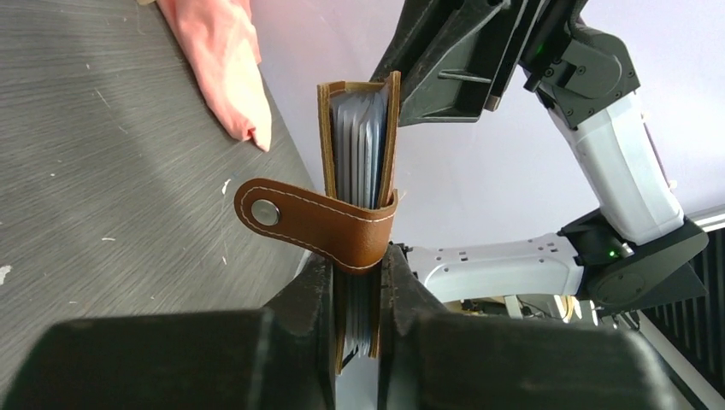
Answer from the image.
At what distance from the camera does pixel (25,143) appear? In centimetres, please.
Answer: ~21.5 centimetres
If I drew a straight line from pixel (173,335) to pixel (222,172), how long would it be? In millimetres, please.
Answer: ~405 millimetres
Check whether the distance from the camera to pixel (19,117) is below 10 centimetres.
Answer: no
